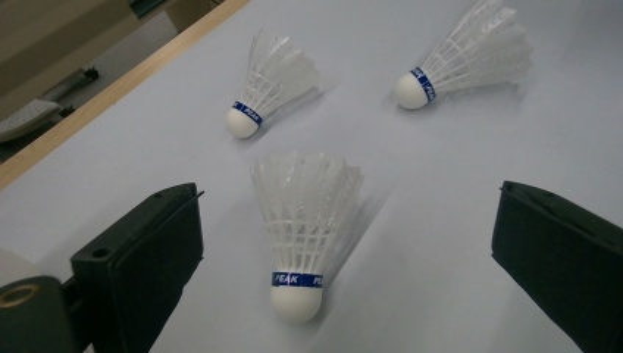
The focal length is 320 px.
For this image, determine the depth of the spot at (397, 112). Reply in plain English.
The camera is separated from the spot at (397, 112) by 0.237 meters.
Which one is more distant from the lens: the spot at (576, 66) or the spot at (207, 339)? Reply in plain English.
Out of the spot at (576, 66) and the spot at (207, 339), the one further from the camera is the spot at (576, 66).
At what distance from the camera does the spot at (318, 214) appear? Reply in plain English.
The spot at (318, 214) sits 0.167 meters from the camera.
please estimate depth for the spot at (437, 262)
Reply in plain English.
From the viewpoint of this photo, the spot at (437, 262) is 0.167 meters away.
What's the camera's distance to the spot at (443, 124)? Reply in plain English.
The depth of the spot at (443, 124) is 0.219 meters.
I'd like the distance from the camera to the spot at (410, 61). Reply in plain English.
The range from the camera to the spot at (410, 61) is 0.267 meters.
